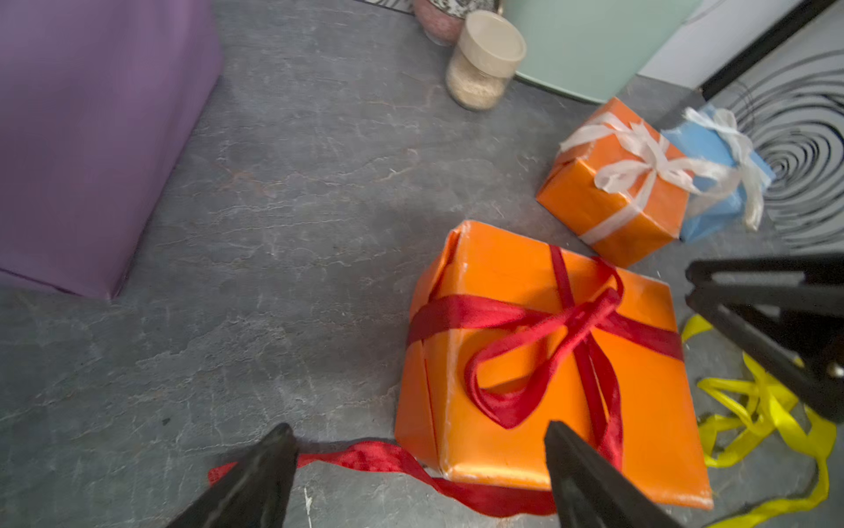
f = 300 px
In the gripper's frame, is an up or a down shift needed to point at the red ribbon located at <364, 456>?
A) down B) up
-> A
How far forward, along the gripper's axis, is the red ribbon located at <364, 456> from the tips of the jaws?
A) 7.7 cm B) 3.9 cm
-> A
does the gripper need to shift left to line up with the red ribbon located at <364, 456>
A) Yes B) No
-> A
